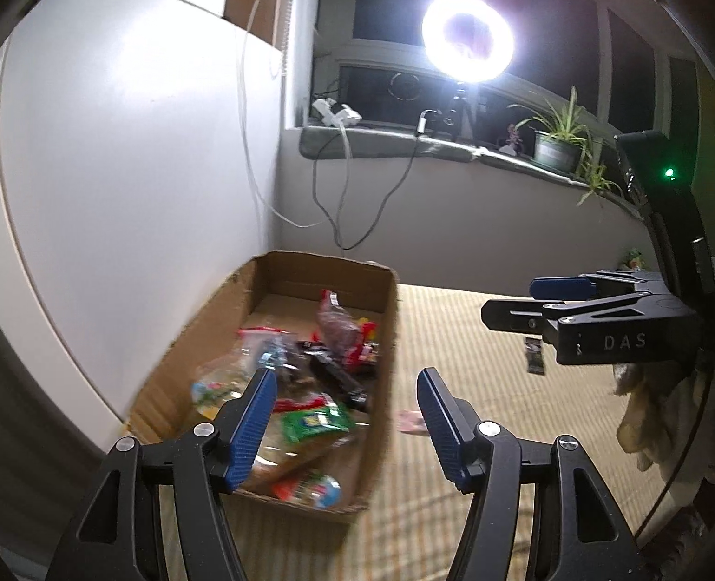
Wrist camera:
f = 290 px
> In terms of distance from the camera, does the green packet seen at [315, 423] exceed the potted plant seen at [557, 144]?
No
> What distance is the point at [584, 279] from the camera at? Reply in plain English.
About 6.6 inches from the camera.
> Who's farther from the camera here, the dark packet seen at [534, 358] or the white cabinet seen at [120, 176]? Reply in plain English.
the dark packet
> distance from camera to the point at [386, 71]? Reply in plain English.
Its depth is about 43.0 inches.
